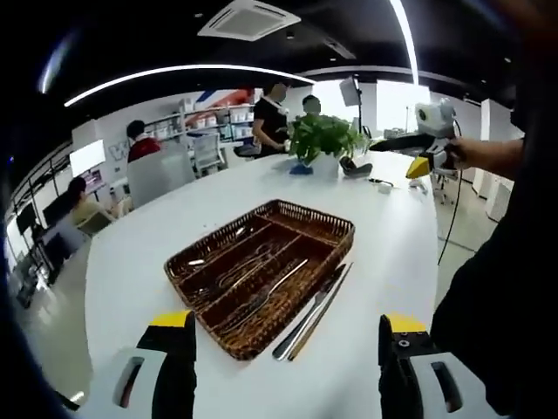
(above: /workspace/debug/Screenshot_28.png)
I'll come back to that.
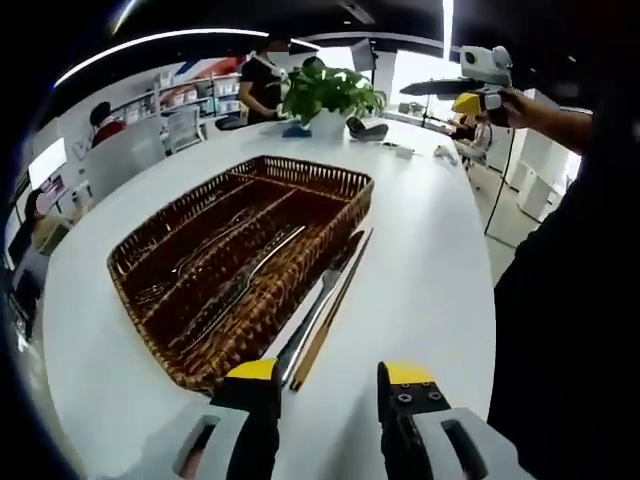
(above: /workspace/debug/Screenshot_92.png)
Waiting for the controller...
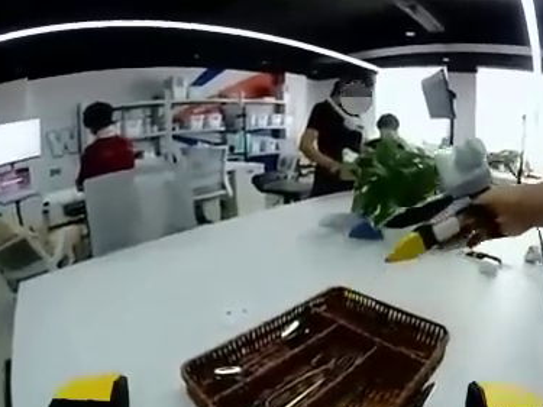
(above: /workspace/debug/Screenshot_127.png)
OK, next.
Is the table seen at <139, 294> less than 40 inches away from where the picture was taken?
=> Yes.
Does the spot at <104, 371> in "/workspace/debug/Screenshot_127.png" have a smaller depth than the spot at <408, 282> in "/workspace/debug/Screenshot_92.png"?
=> No.
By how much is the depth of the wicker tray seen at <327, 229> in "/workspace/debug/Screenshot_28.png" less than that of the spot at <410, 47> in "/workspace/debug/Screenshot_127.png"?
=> 147.8 inches.
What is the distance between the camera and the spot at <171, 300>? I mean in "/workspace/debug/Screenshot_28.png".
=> 11.1 inches.
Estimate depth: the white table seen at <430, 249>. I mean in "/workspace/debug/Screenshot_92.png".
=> 10.7 inches.
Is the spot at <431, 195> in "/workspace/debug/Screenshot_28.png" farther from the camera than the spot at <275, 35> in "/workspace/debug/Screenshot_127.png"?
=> No.
